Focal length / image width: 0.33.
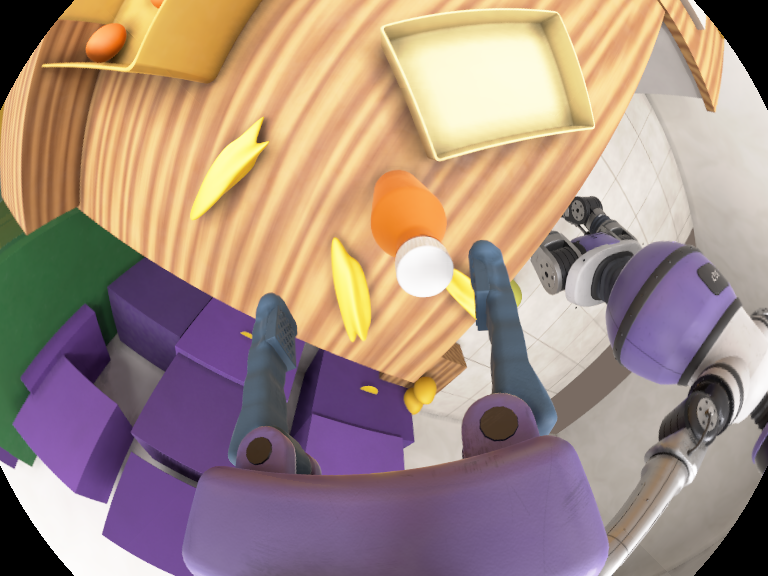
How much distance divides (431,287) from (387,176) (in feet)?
0.69

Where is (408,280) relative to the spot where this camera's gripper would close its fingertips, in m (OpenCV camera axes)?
(0.019, -0.005, 0.012)

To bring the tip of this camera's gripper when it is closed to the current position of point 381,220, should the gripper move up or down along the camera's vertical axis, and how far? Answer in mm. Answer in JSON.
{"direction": "up", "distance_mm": 55}

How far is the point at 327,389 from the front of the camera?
1282mm

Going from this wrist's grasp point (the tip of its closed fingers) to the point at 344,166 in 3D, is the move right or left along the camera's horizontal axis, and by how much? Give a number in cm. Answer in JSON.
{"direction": "left", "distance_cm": 5.4}

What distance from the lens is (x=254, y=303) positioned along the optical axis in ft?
1.54

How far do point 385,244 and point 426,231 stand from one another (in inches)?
1.74

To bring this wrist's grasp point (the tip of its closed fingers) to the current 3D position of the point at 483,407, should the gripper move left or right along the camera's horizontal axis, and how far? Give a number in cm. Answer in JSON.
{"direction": "right", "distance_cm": 2.9}

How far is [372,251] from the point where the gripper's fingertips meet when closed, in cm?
28.9

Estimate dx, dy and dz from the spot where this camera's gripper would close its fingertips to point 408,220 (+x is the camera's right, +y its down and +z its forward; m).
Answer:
(0.022, -0.049, 0.043)

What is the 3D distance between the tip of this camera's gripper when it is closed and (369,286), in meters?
0.32

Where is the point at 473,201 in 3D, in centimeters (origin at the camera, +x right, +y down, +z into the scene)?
(14.2, -13.8, 37.3)

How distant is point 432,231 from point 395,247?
0.03 meters

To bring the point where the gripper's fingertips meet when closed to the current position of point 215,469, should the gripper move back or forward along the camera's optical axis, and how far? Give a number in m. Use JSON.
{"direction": "back", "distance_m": 0.094}

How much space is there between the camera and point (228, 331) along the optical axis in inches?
45.81

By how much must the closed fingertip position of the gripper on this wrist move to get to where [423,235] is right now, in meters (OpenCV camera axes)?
(0.029, -0.032, 0.016)

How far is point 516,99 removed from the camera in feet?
0.91

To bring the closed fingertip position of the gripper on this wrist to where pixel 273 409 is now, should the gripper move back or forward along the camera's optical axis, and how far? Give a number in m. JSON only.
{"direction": "back", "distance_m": 0.058}

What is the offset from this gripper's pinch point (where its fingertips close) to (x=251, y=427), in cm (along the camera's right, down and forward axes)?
(-3.8, 4.5, -7.0)

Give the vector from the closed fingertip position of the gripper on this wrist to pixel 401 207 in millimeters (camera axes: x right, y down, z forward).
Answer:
(18, -62, 54)
